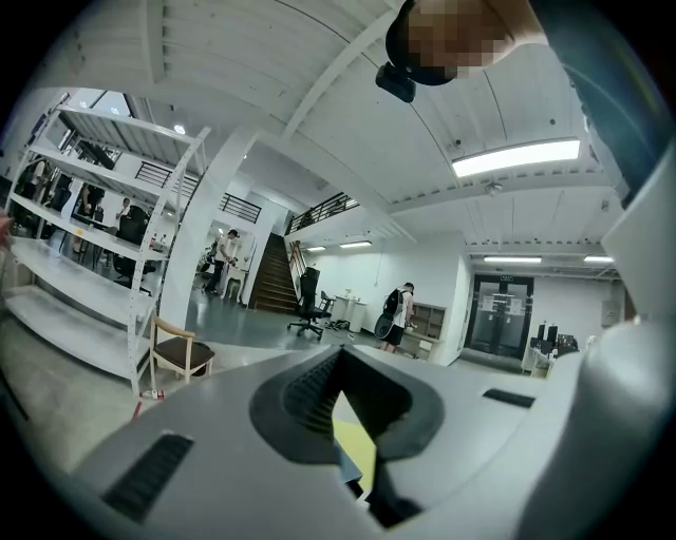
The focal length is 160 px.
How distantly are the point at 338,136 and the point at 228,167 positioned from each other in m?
1.20

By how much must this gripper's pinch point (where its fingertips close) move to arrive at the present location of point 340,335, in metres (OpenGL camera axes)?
(0.056, -1.157, -2.702)

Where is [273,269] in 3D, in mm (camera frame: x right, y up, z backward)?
(-1570, 28, -3739)

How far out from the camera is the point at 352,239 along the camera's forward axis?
14.008 ft

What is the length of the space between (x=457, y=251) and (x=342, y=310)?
2.77 metres

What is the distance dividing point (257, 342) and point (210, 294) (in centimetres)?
204.1

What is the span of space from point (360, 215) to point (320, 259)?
2.57 meters

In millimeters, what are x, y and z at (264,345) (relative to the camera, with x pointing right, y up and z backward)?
(-820, -849, -1614)

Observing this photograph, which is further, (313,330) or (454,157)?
(313,330)

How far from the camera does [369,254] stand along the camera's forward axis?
158.37 inches

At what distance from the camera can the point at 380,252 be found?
3.79 m

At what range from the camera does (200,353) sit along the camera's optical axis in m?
0.85

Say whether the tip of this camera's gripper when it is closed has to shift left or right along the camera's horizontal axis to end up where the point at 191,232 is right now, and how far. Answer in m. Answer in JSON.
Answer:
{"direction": "left", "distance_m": 1.290}

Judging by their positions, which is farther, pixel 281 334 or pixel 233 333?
pixel 281 334

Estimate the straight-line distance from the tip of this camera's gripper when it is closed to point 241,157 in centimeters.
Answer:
190.6

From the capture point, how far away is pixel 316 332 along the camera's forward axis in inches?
98.88

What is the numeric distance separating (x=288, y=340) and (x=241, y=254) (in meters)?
2.84

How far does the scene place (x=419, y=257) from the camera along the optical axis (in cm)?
302.4

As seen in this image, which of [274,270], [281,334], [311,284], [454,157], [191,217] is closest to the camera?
[191,217]

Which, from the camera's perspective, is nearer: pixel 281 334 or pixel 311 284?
pixel 281 334

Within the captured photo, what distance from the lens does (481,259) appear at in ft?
10.75

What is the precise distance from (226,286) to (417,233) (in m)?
4.24

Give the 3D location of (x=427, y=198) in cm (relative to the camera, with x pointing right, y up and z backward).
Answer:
(126.5, 101.3, -195.4)

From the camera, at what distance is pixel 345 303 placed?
381.7 centimetres

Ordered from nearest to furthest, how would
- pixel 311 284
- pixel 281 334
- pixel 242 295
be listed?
pixel 281 334 < pixel 311 284 < pixel 242 295

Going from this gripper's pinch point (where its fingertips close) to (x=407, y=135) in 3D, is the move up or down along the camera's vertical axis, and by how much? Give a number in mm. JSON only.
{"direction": "up", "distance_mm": 1407}

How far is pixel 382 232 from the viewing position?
360.0 cm
